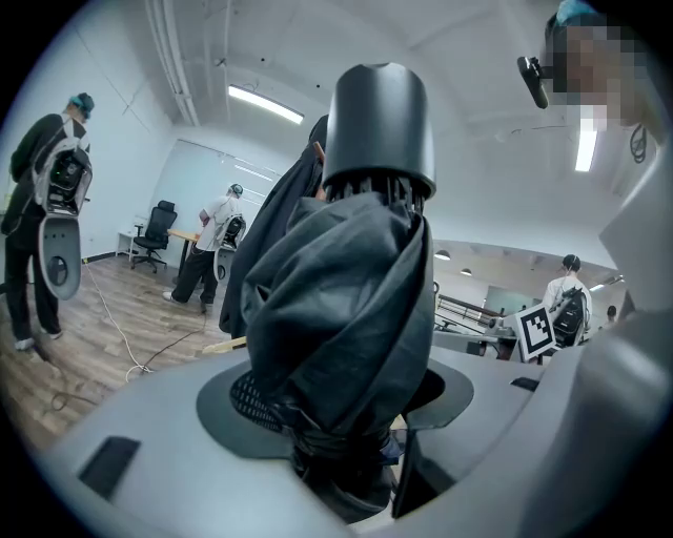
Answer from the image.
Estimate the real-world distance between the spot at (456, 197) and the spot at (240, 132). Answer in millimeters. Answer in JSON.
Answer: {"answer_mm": 4836}
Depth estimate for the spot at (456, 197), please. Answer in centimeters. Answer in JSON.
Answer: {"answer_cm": 290.8}
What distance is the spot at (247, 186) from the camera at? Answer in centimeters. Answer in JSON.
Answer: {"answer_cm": 287.3}
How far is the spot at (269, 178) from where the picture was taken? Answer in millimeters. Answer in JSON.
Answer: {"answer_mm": 3072}
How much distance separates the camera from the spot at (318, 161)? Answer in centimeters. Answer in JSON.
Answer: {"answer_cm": 47.4}
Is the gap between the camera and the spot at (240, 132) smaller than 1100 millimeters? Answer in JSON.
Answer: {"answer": false}
